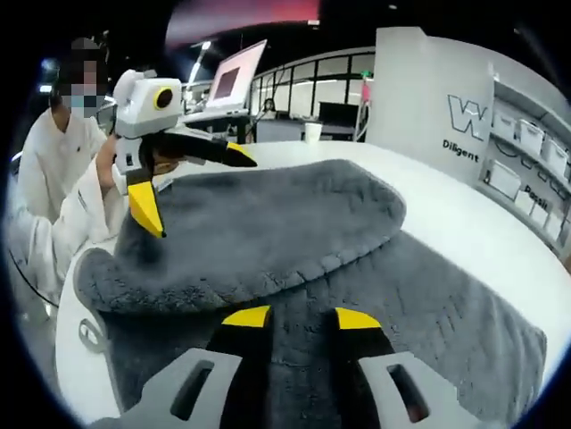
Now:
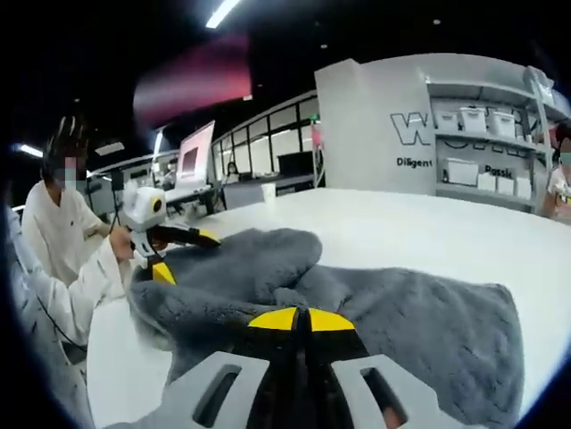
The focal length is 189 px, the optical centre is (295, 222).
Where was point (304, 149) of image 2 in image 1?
[349, 102]
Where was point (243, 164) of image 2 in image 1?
[281, 102]
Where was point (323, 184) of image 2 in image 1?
[363, 141]
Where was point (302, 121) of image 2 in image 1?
[352, 74]
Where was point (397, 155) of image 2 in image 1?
[444, 137]
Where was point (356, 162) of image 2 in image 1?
[401, 129]
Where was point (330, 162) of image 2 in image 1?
[375, 121]
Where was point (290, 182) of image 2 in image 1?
[328, 130]
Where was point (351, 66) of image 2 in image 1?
[418, 34]
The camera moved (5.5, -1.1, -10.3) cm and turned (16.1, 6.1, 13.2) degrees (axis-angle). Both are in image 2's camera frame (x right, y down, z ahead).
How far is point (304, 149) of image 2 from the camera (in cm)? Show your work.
Match in image 1: (349, 102)
Lens distortion: too large to triangulate
Depth by eye ≈ 389.1 cm
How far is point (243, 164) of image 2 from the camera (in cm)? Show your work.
Match in image 1: (281, 102)
Lens distortion: too large to triangulate
Depth by eye ≈ 559.1 cm
